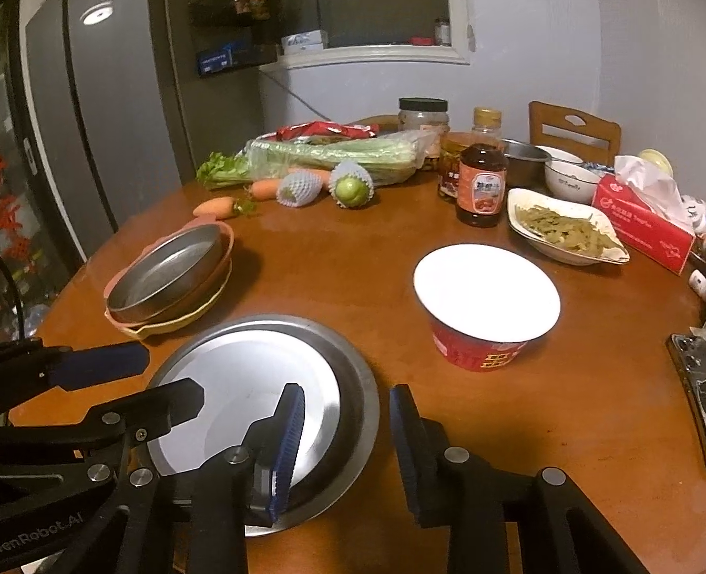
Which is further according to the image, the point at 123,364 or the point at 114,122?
the point at 114,122

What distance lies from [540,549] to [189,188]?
2.413ft

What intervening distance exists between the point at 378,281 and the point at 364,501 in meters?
0.206

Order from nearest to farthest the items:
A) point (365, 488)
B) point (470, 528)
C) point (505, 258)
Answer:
point (470, 528) → point (365, 488) → point (505, 258)

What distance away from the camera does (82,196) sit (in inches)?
40.66

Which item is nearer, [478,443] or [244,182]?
[478,443]

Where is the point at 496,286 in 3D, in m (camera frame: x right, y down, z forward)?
(0.116, -0.002, 0.245)

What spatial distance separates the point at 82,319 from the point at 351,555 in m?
0.393

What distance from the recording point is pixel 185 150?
0.903 m

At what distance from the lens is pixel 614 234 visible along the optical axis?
325 millimetres

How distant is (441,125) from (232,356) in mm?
536

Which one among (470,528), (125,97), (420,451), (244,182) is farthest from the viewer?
(125,97)

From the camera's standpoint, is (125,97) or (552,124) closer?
(125,97)

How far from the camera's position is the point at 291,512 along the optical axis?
116mm

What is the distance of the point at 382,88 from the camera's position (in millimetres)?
1224

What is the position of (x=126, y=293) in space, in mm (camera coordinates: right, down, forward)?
(-246, 3, 291)

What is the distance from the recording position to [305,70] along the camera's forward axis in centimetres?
121.6

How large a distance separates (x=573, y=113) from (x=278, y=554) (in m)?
1.448

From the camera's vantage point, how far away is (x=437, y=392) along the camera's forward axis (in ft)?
0.703

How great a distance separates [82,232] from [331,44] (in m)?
1.468

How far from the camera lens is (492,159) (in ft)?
1.127

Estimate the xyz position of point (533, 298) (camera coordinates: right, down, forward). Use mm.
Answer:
(136, 7, 218)

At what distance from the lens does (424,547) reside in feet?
0.431
